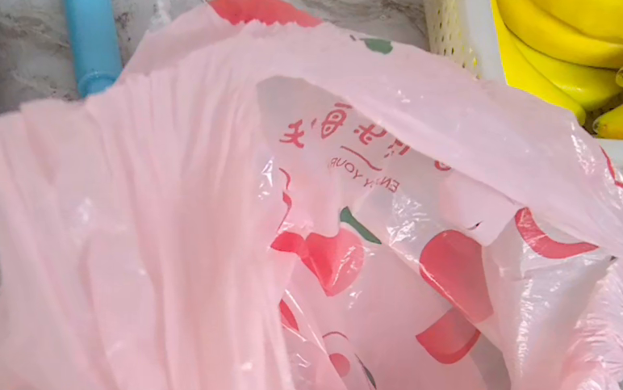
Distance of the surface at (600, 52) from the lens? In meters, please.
About 0.428 meters.
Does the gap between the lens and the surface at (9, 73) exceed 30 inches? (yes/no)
No.
